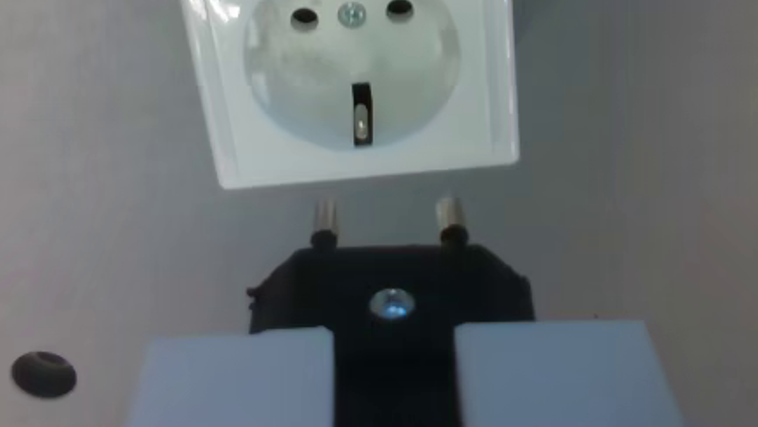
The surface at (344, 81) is 35 millimeters above the table.
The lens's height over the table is 214 millimeters.
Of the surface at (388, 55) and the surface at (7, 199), the surface at (388, 55) is higher.
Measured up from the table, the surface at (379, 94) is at 37 millimeters.
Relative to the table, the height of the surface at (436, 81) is 41 millimeters.
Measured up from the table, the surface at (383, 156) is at 49 millimeters.
